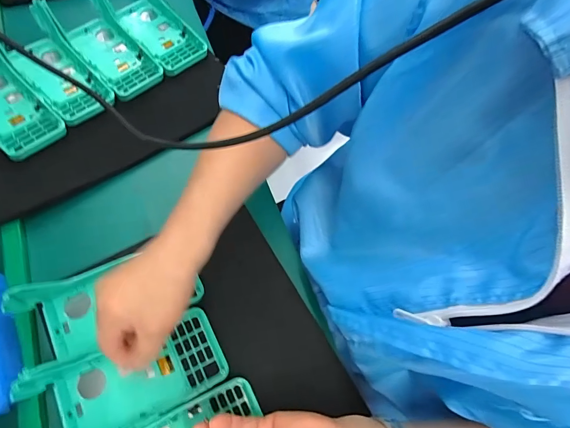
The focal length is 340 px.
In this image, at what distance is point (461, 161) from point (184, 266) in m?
0.209

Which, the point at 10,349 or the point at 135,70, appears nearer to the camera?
the point at 10,349

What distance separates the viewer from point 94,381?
309 millimetres

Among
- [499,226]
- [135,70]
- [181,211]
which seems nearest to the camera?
[499,226]

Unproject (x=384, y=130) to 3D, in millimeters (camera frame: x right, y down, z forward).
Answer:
(70, -61, 259)

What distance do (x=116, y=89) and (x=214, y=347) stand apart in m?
0.358

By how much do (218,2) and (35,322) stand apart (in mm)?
746

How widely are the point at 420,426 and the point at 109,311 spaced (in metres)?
0.258

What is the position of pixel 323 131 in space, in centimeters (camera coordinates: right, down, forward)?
(3.4, -8.0, 33.4)

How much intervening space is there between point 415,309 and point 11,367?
334mm

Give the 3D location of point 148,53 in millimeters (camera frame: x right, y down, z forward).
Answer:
(-197, -231, 471)

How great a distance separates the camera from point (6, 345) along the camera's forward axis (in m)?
0.283

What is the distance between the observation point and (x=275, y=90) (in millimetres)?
296

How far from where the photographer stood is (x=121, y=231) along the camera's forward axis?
1.235 feet

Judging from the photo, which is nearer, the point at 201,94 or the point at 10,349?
the point at 10,349

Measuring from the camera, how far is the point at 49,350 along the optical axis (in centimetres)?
30.2

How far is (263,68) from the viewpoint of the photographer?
0.294 metres

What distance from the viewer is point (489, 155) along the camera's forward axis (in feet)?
0.691

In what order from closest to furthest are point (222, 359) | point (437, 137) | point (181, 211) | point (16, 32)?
point (437, 137) < point (181, 211) < point (222, 359) < point (16, 32)

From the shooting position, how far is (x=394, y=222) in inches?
10.53

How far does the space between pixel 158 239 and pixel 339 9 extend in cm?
22.1

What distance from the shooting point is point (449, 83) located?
0.219 meters
